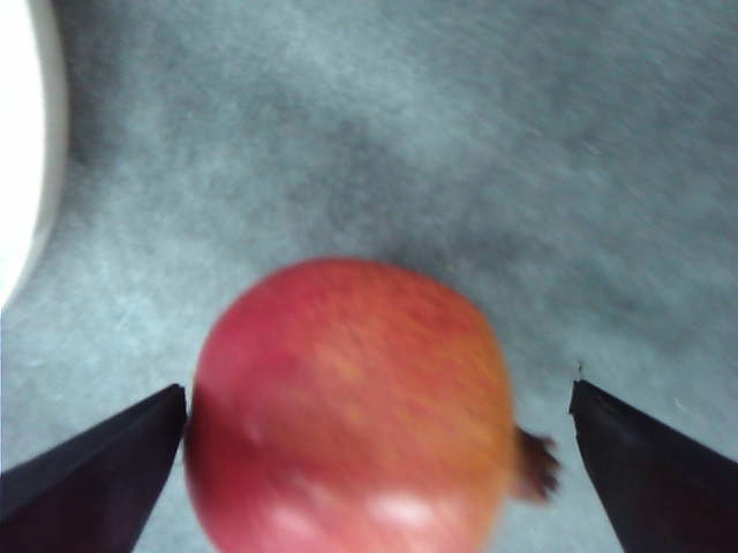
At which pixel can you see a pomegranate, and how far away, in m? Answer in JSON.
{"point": [346, 403], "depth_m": 0.10}
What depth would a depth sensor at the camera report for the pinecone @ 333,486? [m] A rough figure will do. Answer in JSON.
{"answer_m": null}
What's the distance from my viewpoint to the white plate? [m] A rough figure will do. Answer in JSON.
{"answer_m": 0.15}
